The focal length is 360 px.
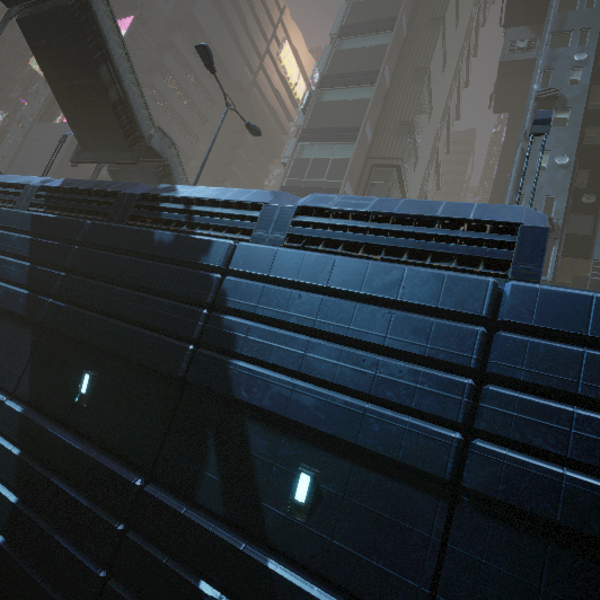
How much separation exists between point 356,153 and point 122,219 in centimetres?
2322

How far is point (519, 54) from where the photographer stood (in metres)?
33.0

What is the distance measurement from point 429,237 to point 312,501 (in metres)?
5.91

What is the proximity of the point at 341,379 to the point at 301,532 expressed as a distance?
9.36 ft

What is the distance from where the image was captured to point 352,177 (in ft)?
99.8

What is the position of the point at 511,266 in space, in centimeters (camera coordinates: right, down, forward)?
(400, -63, 693)

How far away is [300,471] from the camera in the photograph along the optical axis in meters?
6.73

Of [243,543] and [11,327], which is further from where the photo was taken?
[11,327]

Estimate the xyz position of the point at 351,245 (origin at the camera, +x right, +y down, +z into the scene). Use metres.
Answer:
(1.22, -1.30, 8.66)

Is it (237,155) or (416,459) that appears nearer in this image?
(416,459)

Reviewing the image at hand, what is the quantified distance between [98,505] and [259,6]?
63507mm

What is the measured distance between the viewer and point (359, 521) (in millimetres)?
6187

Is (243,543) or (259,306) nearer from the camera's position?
(243,543)

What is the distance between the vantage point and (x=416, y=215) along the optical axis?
26.6 feet

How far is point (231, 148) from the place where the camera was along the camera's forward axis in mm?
56844

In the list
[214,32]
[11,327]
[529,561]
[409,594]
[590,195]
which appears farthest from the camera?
[214,32]

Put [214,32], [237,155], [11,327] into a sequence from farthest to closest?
[237,155], [214,32], [11,327]

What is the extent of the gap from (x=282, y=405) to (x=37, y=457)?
7087mm

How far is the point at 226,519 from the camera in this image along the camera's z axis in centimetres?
705

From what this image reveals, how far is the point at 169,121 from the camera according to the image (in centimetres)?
4322

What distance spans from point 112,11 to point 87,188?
28.1 ft

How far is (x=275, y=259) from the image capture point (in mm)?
8475

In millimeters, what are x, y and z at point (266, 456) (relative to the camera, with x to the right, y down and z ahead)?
(-674, 3151, 7181)
